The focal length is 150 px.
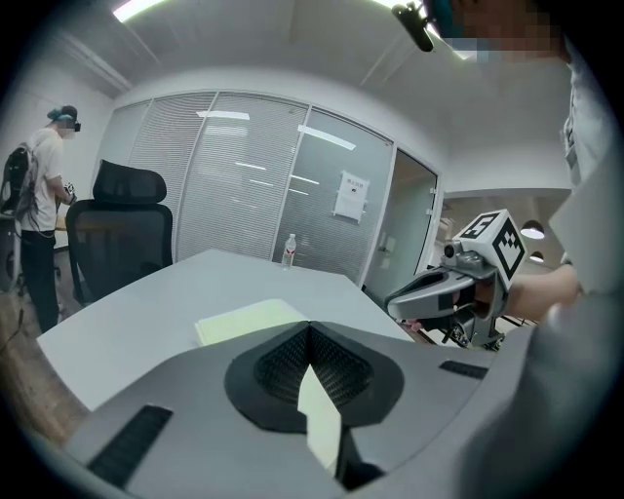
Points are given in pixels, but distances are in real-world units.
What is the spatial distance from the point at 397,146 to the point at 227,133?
74.59 inches

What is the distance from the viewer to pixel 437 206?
1.634 metres

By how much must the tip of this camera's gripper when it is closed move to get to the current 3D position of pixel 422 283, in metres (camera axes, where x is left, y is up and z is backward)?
(-0.154, 0.006, -0.069)

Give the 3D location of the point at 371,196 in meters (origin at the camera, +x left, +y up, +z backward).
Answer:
(-0.665, 0.577, -1.465)

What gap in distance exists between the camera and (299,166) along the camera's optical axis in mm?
1299

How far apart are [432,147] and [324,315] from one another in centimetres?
261.6

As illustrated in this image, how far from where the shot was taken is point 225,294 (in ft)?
1.528

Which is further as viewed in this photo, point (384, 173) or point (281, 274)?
point (384, 173)

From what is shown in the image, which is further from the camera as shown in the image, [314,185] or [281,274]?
[314,185]

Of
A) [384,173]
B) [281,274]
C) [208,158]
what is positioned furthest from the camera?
[384,173]

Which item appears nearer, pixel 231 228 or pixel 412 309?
pixel 412 309

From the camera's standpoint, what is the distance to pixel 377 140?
1.366m

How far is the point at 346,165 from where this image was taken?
4.475 feet

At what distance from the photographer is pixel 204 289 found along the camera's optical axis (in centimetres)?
44.7

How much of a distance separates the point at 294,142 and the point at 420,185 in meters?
1.921

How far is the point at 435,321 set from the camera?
0.482 ft

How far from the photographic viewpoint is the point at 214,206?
48.72 inches

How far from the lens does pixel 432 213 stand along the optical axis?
1678 millimetres

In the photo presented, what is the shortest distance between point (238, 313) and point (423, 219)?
7.807 ft

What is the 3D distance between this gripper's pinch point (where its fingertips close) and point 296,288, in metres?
0.570

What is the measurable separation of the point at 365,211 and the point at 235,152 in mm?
1433

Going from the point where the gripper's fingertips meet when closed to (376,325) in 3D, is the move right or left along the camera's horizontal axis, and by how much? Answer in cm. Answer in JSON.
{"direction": "right", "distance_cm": 24.0}

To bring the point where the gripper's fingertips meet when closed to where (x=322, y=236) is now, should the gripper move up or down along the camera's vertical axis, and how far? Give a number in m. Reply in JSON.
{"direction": "up", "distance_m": 0.190}

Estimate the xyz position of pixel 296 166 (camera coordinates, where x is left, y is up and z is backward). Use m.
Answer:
(0.125, 0.802, -1.295)

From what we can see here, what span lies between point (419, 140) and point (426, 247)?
1.476m

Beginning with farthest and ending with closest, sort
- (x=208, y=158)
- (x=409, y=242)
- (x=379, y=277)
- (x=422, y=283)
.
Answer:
(x=379, y=277), (x=409, y=242), (x=208, y=158), (x=422, y=283)

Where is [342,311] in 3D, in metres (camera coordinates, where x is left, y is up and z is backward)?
(-0.129, -0.243, -0.549)
